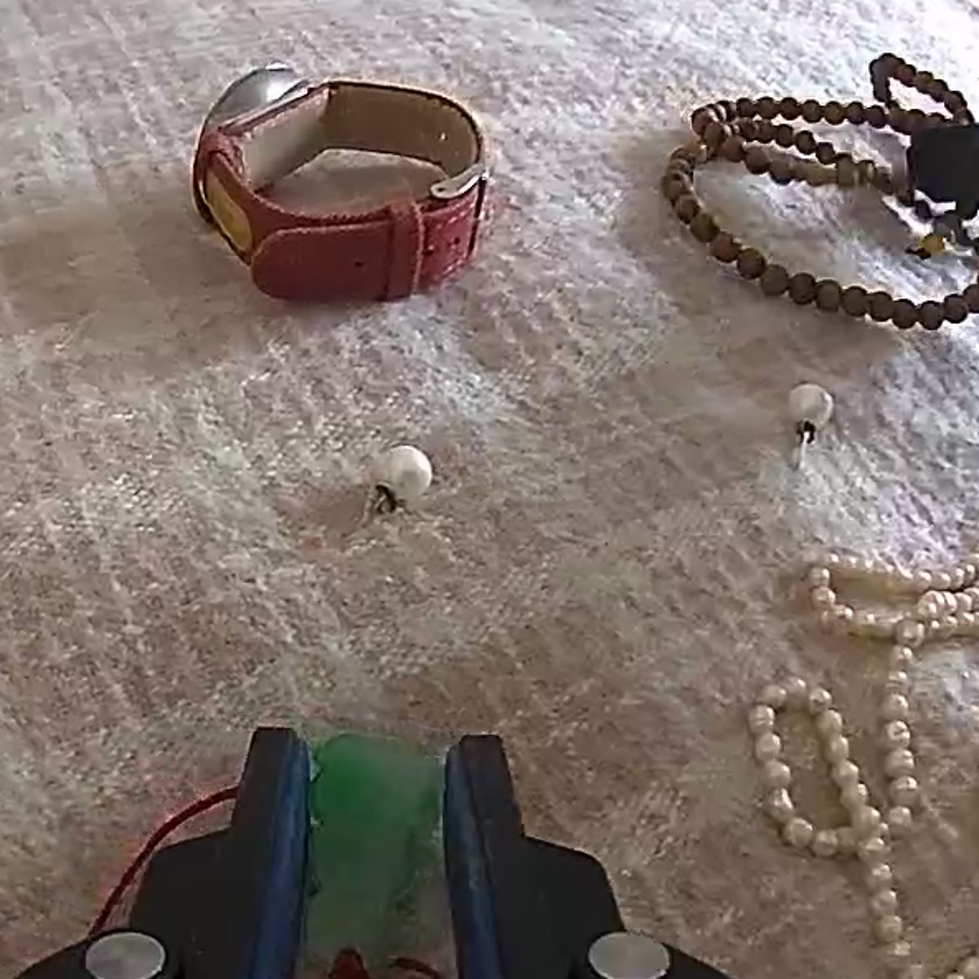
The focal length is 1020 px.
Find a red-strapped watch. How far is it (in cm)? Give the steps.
Location: (276, 114)
Endpoints: (194, 168), (480, 215)
Size in pixels = sqrt((480 - 194)**2 + (215 - 168)**2) = 290 px
Real size ~ 5.7 cm
Distance = focal length * real size / size in pixels = 1020 * 5.7 / 290 = 20.0 cm
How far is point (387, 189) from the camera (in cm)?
21.8
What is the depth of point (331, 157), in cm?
22.3
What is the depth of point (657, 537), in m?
0.16
